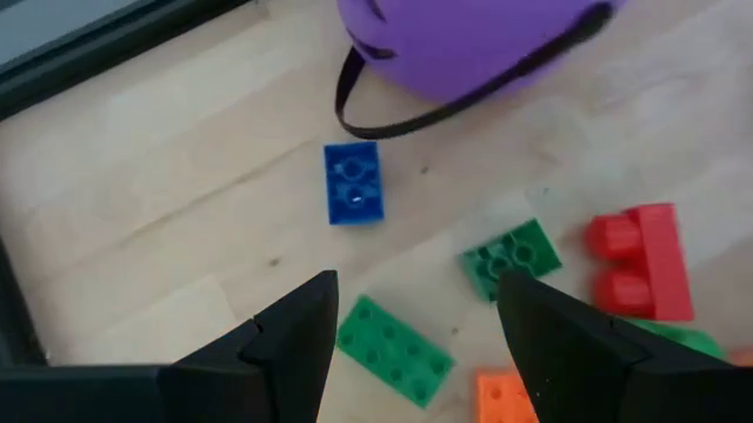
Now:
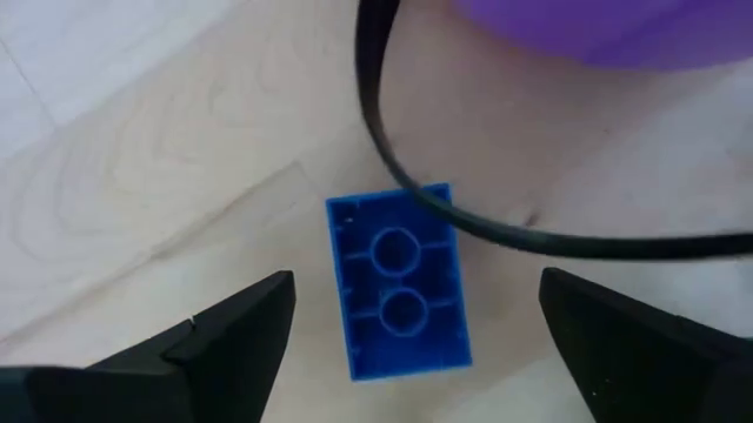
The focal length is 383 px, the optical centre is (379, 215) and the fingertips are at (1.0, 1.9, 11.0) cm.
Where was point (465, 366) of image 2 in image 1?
[380, 215]
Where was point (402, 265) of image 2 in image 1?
[355, 174]
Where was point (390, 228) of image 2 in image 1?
[351, 158]
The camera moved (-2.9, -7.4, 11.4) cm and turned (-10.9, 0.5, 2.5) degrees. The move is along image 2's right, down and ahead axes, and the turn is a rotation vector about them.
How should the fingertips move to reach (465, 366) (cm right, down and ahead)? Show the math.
Same point in image 1: (380, 215)
Lens distortion: small
Corrected for the turn = (380, 215) rotated by (10.9, -0.5, -2.5) degrees = (375, 141)
Parallax in y = 141 − 366 = -225 px
Pixels from centre = 141 − 215 = -74 px
Depth = (focal length × move down − pixels from centre × move ahead) / parallax = (383 × (-7.4) − (-74) × 11.4) / (-225) = (-2834.2 − (-843.6)) / (-225) = -1990.6 / (-225) = 8.8 cm
Right of the camera = (x − centre x) × depth / focal length = (465 − 379) × 8.8 / 383 = 2.0 cm
Down from the camera = (y − centre y) × depth / focal length = (366 − 215) × 8.8 / 383 = 3.5 cm
From the fingertips = (right, down, depth) − fingertips = (2.0, 3.5, 8.8) − (1.0, 1.9, 11.0) = (1.0, 1.6, -2.2) cm
Would the fingertips close on that exact spot? maybe
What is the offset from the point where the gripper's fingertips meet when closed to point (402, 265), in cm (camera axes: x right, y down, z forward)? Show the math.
Same point in image 1: (355, 174)
Lens distortion: small
Corrected for the turn = (355, 174) rotated by (10.9, -0.5, -2.5) degrees = (347, 99)
Parallax in y = 99 − 265 = -166 px
Pixels from centre = 99 − 215 = -116 px
Depth = (focal length × move down − pixels from centre × move ahead) / parallax = (383 × (-7.4) − (-116) × 11.4) / (-166) = (-2834.2 − (-1322.4)) / (-166) = -1511.8 / (-166) = 9.1 cm
Right of the camera = (x − centre x) × depth / focal length = (402 − 379) × 9.1 / 383 = 0.5 cm
Down from the camera = (y − centre y) × depth / focal length = (265 − 215) × 9.1 / 383 = 1.2 cm
From the fingertips = (right, down, depth) − fingertips = (0.5, 1.2, 9.1) − (1.0, 1.9, 11.0) = (-0.5, -0.7, -1.9) cm
Would the fingertips close on that exact spot? maybe
